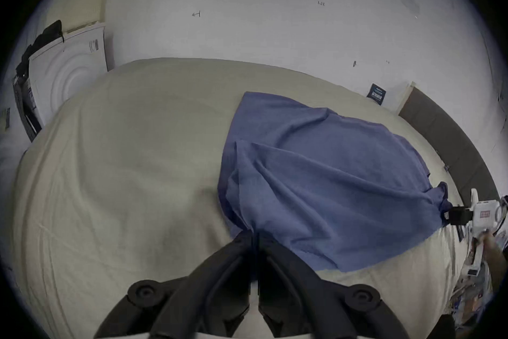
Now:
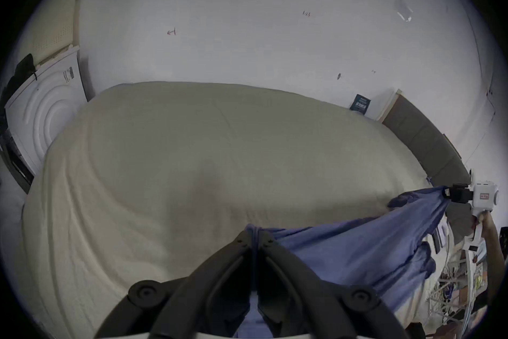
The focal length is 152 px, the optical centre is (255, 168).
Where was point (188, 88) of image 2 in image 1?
[208, 60]
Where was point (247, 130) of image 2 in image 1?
[267, 85]
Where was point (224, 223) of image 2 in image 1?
[240, 138]
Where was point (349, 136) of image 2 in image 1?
[367, 111]
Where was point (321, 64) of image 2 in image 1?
[337, 50]
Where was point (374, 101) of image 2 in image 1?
[389, 93]
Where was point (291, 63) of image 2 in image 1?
[308, 46]
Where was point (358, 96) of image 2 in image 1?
[373, 85]
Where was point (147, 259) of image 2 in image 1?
[134, 167]
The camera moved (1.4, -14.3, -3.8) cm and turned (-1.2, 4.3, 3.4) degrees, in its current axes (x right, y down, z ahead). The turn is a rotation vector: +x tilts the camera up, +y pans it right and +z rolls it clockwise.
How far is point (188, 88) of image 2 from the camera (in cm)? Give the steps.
Same point in image 1: (208, 60)
Lens distortion: too large to triangulate
Depth by eye ≈ 58.6 cm
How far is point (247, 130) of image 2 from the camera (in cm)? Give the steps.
Same point in image 1: (267, 85)
Lens distortion: too large to triangulate
Depth by eye ≈ 44.1 cm
